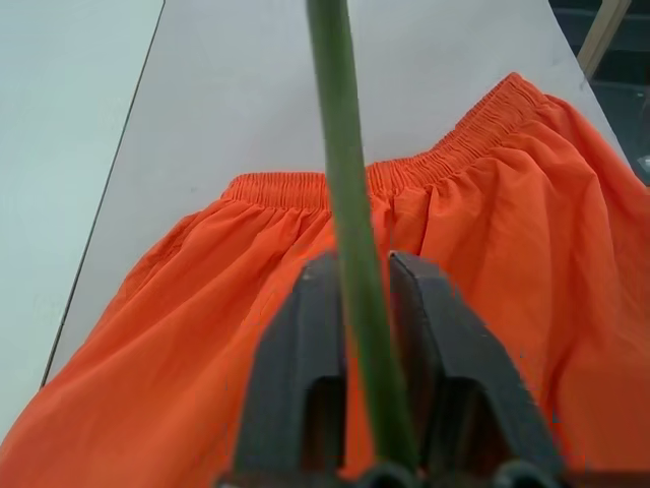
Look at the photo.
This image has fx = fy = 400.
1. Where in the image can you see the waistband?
column 448, row 162
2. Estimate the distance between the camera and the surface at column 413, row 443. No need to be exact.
0.07 meters
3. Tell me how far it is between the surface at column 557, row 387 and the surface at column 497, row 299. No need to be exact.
0.05 meters
